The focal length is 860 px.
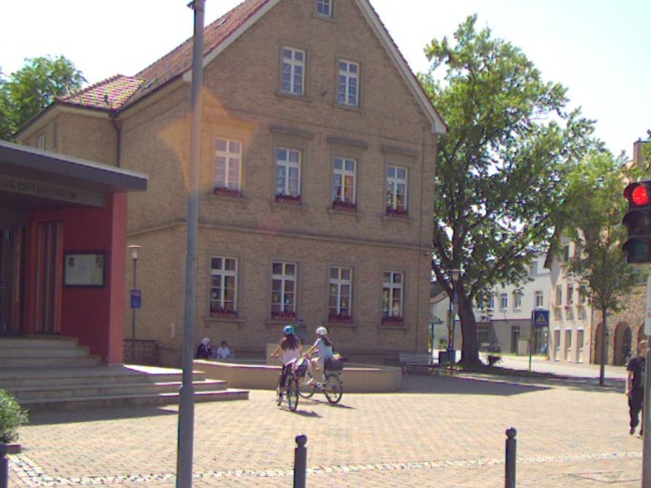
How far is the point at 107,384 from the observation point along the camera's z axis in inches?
576

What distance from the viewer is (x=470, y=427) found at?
13579 mm

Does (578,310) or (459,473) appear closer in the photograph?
(459,473)

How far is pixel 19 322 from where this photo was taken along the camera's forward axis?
1875 centimetres

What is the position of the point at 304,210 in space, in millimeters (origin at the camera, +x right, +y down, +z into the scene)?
(-831, -1203, 32722)

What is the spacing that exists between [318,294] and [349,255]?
2.11 metres

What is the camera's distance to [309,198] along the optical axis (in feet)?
108

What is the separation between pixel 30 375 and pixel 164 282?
17037 mm

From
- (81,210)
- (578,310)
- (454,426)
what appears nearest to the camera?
(454,426)

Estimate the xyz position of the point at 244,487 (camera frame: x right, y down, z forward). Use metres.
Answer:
(-0.76, 2.17, 7.74)

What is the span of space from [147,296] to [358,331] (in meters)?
8.28

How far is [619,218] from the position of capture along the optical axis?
8862 millimetres

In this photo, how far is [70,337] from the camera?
17.8 meters

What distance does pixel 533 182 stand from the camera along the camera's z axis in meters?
46.6

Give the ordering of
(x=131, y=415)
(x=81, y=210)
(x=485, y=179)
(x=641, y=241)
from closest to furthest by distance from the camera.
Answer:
(x=641, y=241) < (x=131, y=415) < (x=81, y=210) < (x=485, y=179)

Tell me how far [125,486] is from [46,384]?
6584 millimetres

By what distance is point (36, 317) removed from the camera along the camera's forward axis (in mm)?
18973

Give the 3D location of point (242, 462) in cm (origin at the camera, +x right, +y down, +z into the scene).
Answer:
(-91, 229, 917)

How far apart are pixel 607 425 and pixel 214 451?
27.2 feet

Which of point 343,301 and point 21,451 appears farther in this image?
point 343,301

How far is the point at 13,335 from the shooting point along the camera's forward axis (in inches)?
660

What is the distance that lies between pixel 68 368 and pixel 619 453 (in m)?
8.86
